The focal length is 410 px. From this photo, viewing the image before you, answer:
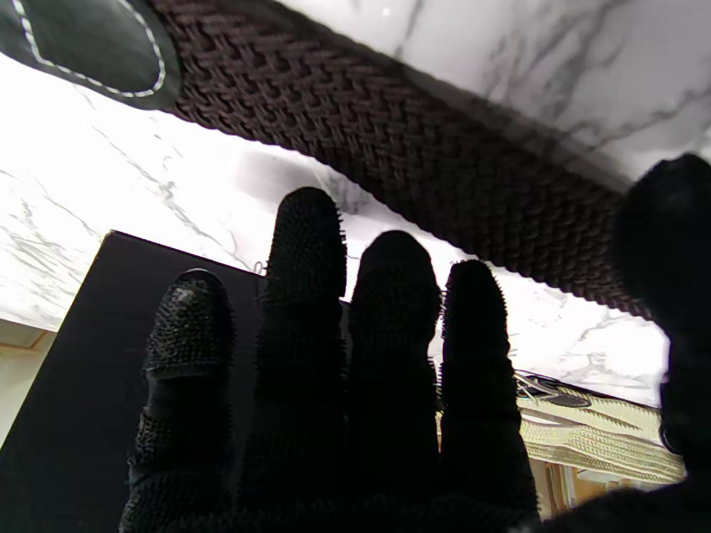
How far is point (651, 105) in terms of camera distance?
8.2 centimetres

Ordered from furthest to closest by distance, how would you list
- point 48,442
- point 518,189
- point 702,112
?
point 48,442, point 518,189, point 702,112

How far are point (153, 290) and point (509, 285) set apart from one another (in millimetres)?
155

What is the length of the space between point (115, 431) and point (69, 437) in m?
0.02

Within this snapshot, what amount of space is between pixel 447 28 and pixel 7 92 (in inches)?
4.94

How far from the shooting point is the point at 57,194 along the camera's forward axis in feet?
0.56

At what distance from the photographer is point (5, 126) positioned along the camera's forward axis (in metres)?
0.14

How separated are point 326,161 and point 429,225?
0.04m

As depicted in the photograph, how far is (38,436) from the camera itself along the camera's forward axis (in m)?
0.15

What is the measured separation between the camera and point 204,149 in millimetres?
126

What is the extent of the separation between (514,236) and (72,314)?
0.18 meters

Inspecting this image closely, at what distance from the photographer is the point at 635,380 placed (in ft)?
0.81

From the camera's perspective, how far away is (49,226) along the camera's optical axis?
0.20 metres

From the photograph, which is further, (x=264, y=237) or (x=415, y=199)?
(x=264, y=237)

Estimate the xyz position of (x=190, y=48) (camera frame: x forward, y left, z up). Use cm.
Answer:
(8.9, 3.5, 4.7)

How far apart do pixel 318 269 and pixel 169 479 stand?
59 mm

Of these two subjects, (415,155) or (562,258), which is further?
(562,258)

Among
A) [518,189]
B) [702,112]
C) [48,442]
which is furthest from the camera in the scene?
[48,442]

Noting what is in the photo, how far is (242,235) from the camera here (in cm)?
17.2

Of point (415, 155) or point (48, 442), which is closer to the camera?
point (415, 155)

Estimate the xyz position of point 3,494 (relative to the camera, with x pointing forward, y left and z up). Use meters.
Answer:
(0.146, 0.125, -0.081)

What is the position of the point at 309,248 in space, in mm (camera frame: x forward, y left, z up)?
(93, 10, 4)

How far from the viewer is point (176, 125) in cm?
11.9
